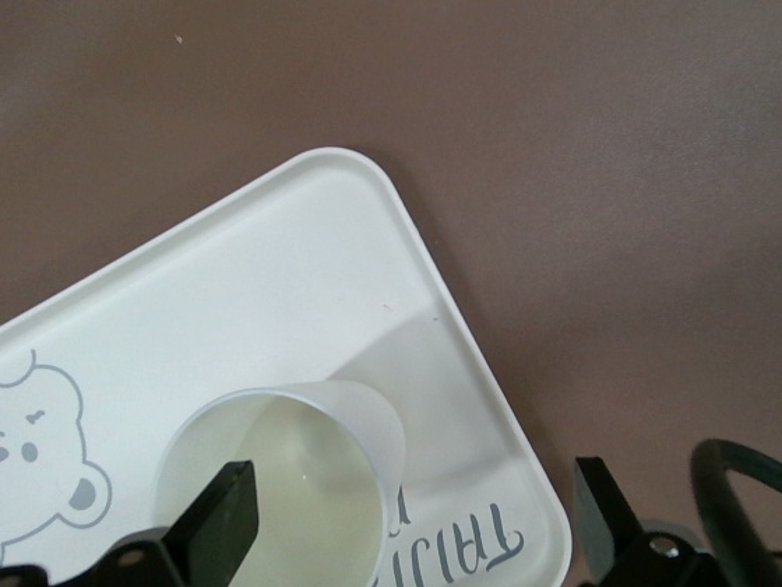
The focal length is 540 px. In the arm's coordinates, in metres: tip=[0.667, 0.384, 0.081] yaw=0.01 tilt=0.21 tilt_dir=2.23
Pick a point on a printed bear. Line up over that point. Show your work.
Printed bear: pixel (50, 484)
Spot straight below the gripper: (448, 412)
Offset right in the picture ≈ -0.196 m
Offset up in the picture ≈ -0.037 m
Picture right, in the arm's axes = (cos(yaw), sin(yaw)) = (cos(0.01), sin(0.01)) = (1.000, 0.010)
Picture up, in the arm's axes = (-sin(yaw), cos(yaw)) = (-0.010, 1.000)
Move = offset right × picture right + offset up × picture up = -0.196 × (1.000, 0.010) + (-0.037) × (-0.010, 1.000) = (-0.196, -0.039) m
Goal = tip + move = (0.667, 0.384) + (-0.196, -0.039) = (0.471, 0.345) m
Length of the move = √((-0.196)² + (-0.039)²) = 0.200 m
Lined up already (within 0.02 m)? 0.200 ≥ 0.02, so no
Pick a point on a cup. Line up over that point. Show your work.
Cup: pixel (324, 443)
Spot straight below the gripper: (448, 412)
Offset right in the picture ≈ -0.057 m
Offset up in the picture ≈ -0.014 m
Picture right, in the arm's axes = (cos(yaw), sin(yaw)) = (cos(0.01), sin(0.01)) = (1.000, 0.010)
Picture up, in the arm's axes = (-sin(yaw), cos(yaw)) = (-0.010, 1.000)
Move = offset right × picture right + offset up × picture up = -0.057 × (1.000, 0.010) + (-0.014) × (-0.010, 1.000) = (-0.057, -0.015) m
Goal = tip + move = (0.667, 0.384) + (-0.057, -0.015) = (0.610, 0.369) m
Length of the move = √((-0.057)² + (-0.015)²) = 0.059 m
Lined up already (within 0.02 m)? 0.059 ≥ 0.02, so no
